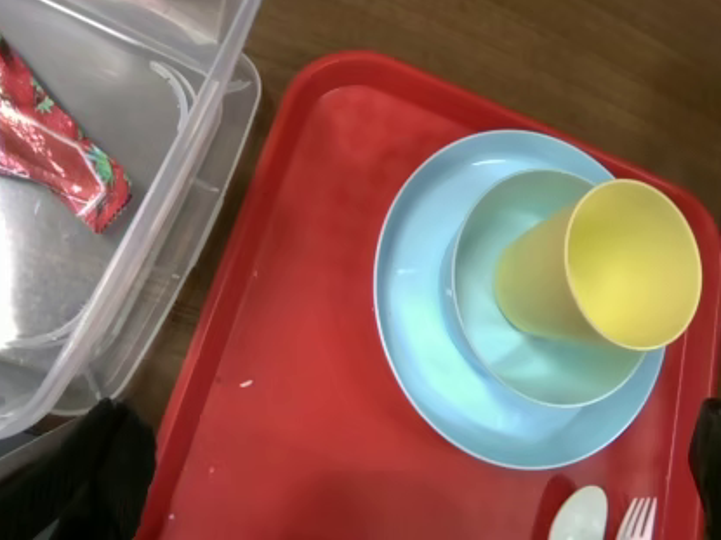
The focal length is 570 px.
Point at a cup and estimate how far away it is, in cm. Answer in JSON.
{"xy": [598, 273], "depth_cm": 26.1}
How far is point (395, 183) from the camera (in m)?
0.318
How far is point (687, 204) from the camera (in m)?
0.378
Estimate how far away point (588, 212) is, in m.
0.254
